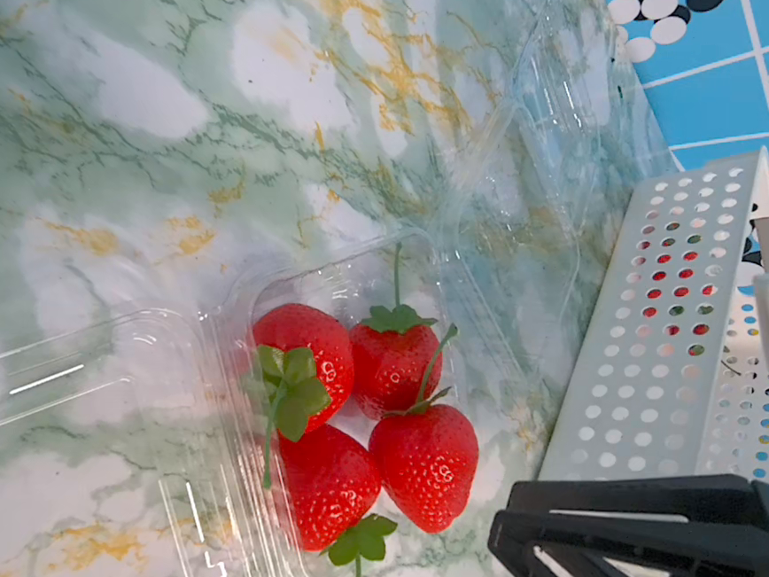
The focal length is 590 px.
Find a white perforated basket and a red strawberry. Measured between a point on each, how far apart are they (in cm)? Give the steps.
White perforated basket: at (675, 402), depth ≈ 33.4 cm
Red strawberry: at (291, 328), depth ≈ 19.3 cm
Gap in the image plane ≈ 21.5 cm
Depth gap = 33.4 − 19.3 = 14.1 cm
Straight-line distance = √(gap in the image plane² + depth gap²) = √(21.5² + 14.1²) = 25.7 cm
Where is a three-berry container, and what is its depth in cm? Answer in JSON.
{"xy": [25, 513], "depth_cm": 16.0}
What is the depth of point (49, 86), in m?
0.164
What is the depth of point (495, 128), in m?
0.324
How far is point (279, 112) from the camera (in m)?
0.220
